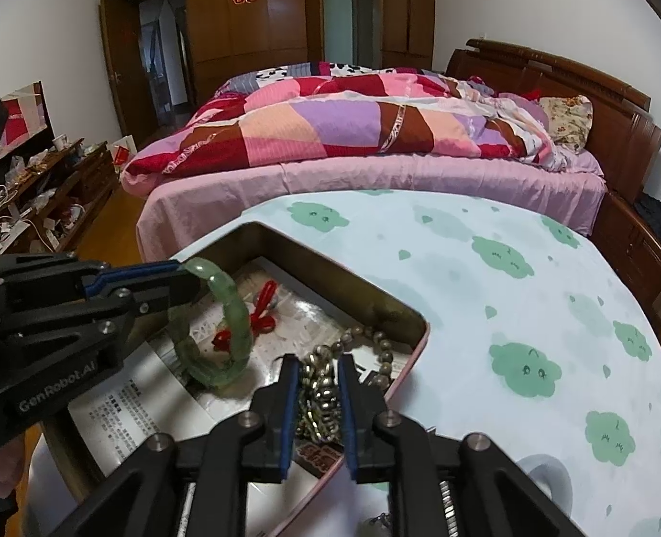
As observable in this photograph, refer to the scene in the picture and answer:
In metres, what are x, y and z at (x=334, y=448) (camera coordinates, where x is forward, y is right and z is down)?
(0.133, 0.003, 0.094)

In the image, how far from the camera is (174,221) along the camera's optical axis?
69.8cm

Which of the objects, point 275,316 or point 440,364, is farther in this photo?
point 275,316

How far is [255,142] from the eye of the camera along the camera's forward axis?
70.3 centimetres

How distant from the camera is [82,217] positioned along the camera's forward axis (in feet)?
4.215

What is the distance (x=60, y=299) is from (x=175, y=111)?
4781 mm

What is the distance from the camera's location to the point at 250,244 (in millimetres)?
215

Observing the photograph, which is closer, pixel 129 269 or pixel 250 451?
pixel 250 451

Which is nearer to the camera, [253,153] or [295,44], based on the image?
[253,153]

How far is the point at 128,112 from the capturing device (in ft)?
7.625

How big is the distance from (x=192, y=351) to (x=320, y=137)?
704 millimetres

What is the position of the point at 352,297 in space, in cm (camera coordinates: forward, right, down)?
(18.5, 1.4, 1.8)

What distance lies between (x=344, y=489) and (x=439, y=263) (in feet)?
0.631

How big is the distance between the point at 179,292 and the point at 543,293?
0.283 meters

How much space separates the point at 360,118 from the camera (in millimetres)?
752

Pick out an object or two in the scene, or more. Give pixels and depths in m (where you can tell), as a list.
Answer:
- desk (504, 306): 0.208 m
- pale bangle (547, 482)
- red knotted cord (255, 319)

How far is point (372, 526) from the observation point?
10.2 centimetres

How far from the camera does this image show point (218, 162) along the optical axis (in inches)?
27.28
